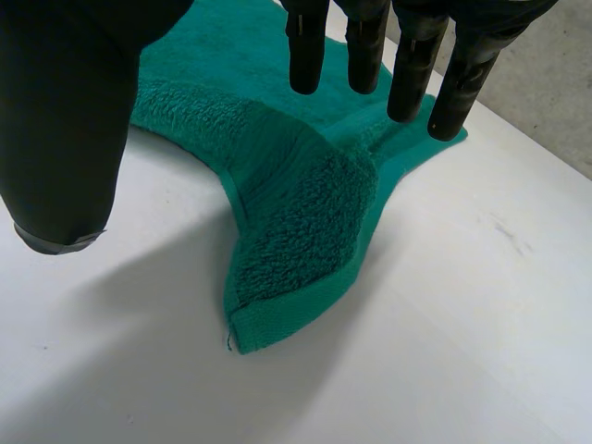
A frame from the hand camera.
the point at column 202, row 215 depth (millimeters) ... 183
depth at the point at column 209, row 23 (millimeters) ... 333
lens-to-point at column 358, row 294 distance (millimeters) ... 190
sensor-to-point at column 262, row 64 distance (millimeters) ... 321
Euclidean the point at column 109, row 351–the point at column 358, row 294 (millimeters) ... 117
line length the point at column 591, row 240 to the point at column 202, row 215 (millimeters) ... 408
